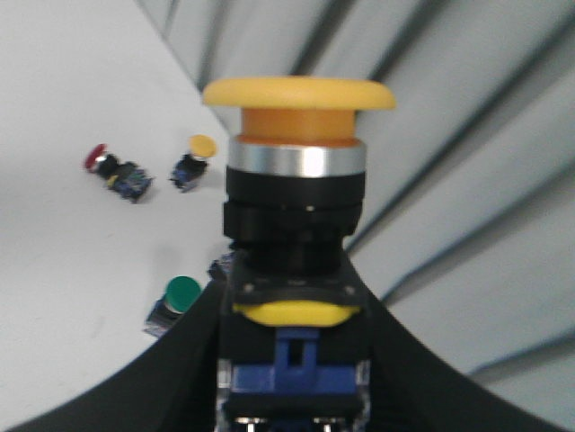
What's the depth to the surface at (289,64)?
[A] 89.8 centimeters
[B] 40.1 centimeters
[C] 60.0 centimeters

[C] 60.0 centimeters

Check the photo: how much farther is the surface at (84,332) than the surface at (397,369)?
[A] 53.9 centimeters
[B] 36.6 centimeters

[B] 36.6 centimeters

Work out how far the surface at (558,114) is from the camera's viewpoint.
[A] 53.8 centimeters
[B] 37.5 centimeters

[B] 37.5 centimeters

